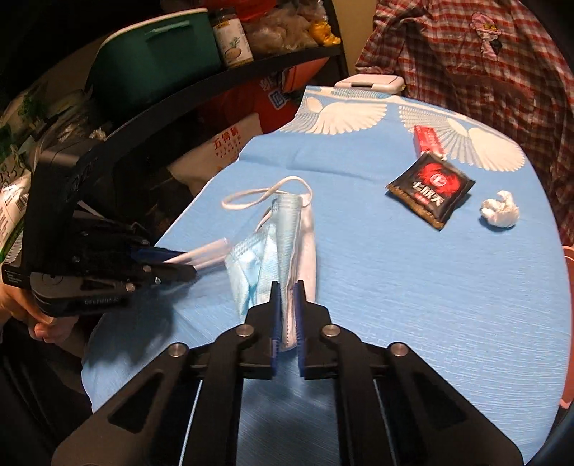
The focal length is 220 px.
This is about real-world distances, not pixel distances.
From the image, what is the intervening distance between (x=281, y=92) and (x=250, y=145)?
0.33 meters

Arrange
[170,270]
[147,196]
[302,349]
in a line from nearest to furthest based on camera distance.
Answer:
[302,349]
[170,270]
[147,196]

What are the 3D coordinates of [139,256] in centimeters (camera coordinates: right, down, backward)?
(-13.0, 1.9, -16.2)

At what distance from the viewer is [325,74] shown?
66.4cm

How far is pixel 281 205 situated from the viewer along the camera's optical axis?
13.9 centimetres

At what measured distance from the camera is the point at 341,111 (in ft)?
1.23

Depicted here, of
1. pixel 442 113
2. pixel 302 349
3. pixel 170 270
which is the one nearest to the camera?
pixel 302 349

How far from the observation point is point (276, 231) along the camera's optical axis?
0.14 meters

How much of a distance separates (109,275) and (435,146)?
0.37 m

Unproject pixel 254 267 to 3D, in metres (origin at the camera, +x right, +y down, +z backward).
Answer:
(-0.020, 0.020, -0.136)

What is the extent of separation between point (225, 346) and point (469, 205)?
25.1 cm

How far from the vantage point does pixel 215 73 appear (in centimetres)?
33.4

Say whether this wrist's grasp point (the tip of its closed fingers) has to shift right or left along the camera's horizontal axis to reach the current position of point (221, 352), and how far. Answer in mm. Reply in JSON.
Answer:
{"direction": "left", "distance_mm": 23}

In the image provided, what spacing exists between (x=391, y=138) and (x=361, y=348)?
0.32 metres

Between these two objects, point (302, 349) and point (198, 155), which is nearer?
point (302, 349)

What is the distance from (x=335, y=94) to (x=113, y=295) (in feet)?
1.65

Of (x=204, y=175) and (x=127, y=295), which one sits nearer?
(x=127, y=295)

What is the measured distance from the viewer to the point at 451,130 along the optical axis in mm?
275

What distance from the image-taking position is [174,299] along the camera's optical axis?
18.1cm

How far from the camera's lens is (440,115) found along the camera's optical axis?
29.9cm

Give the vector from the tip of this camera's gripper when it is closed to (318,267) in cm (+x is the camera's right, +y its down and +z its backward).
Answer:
(2.4, -1.1, -4.3)

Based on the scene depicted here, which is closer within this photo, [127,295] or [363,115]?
[127,295]

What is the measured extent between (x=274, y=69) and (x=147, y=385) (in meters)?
0.55

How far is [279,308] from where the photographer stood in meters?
0.10

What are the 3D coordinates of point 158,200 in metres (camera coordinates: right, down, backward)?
(-0.274, -0.075, -0.410)

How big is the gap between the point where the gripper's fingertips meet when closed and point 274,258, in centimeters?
2.4

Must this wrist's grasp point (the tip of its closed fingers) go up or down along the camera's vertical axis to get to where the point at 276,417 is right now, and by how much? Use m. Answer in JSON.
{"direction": "down", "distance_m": 0.076}
